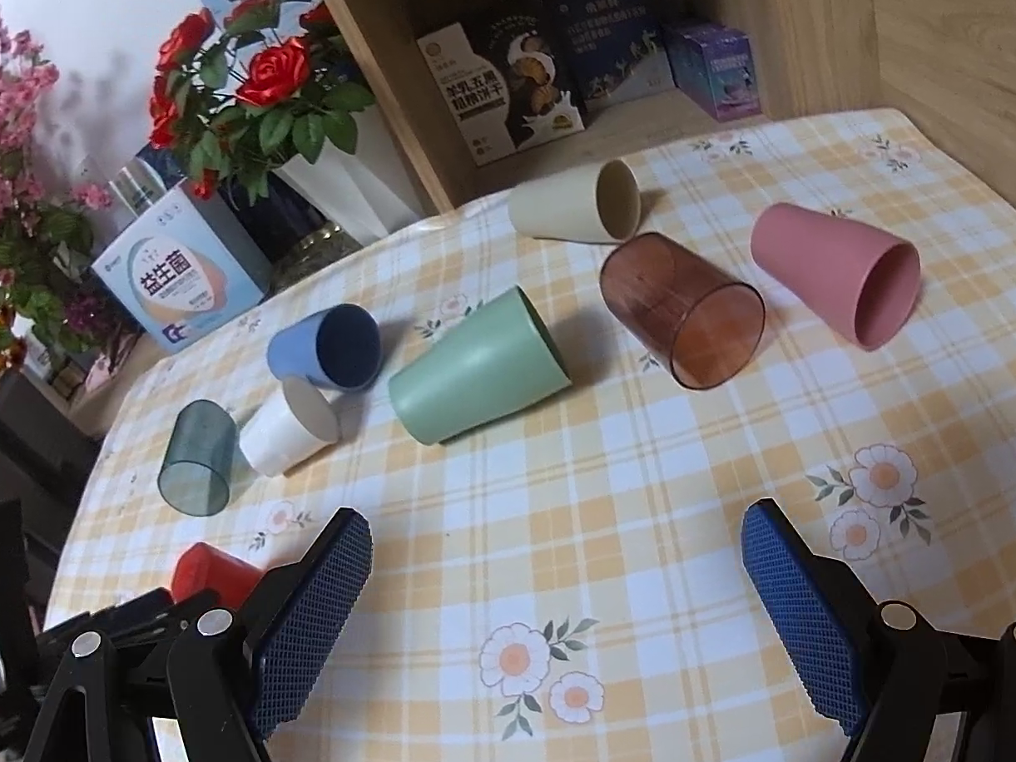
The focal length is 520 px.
the green cup seen at (498, 362) how wide
[inches]
approximately 2.5 inches

Along whichever side is longest, how long is the amber cup seen at (686, 290)? [inches]
approximately 4.2 inches

Quick check: how far is the green cup seen at (498, 362) from the red plastic cup seen at (201, 568)? [inches]
approximately 9.0 inches

If I'm looking through this camera, how far away is the red plastic cup seen at (201, 568)? [inches]
approximately 9.7 inches

Checking: how far is the amber cup seen at (686, 290) from my camera right now? [inches]
approximately 10.5 inches

